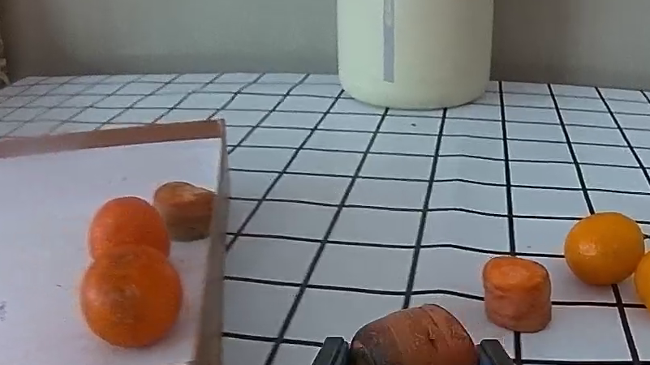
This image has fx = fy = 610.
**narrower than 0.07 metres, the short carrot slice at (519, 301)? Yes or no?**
yes

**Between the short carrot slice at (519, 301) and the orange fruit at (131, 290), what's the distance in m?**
0.147 metres

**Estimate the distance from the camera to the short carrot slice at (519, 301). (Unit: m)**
0.231 metres

